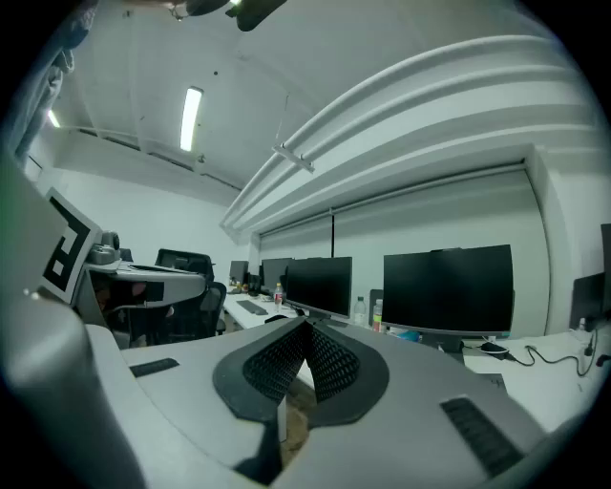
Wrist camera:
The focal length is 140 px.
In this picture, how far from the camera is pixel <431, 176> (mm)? Approx. 776 millimetres
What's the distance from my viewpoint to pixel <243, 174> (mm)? Approx. 2804 millimetres
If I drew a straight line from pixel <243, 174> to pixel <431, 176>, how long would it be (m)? Approx. 3.226 metres
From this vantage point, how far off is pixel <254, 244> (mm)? Approx. 2535 millimetres
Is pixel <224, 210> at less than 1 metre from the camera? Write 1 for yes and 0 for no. 0
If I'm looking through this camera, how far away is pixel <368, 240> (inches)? Approx. 45.6 inches
